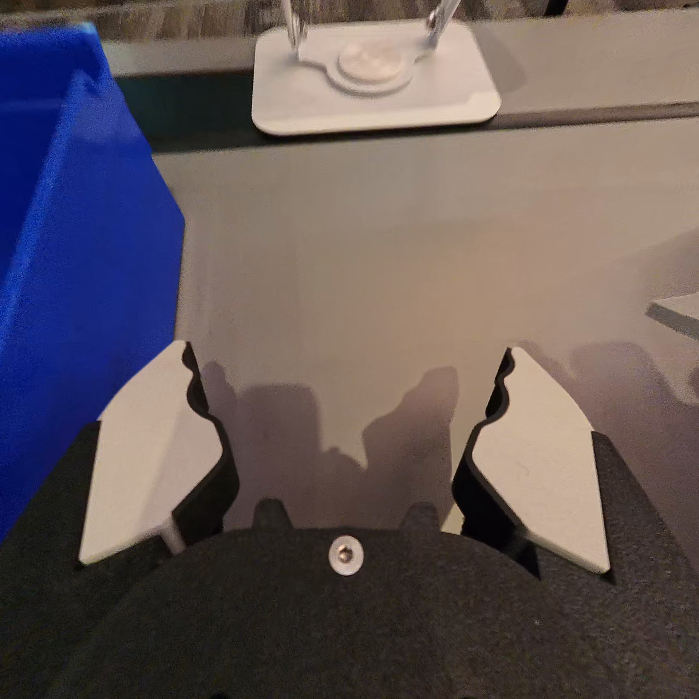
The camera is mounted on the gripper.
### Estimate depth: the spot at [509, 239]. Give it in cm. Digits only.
21.7

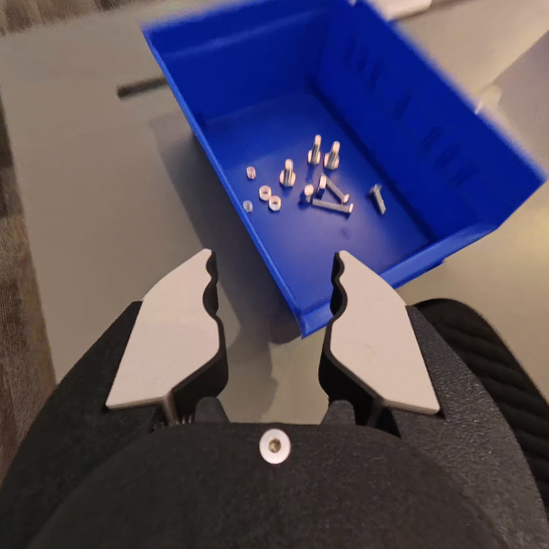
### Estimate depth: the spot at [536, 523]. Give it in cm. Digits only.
4.5

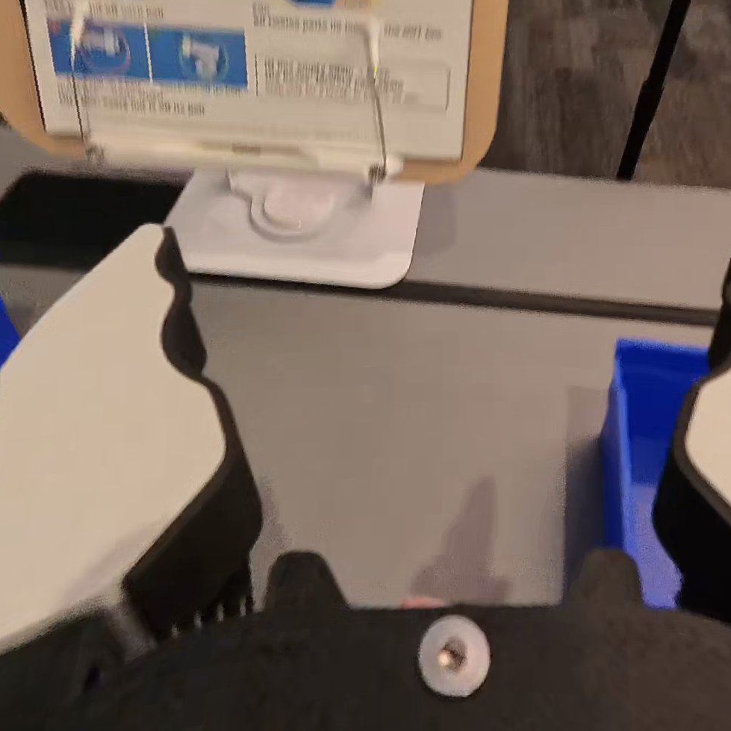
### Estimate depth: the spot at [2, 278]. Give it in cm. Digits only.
54.9

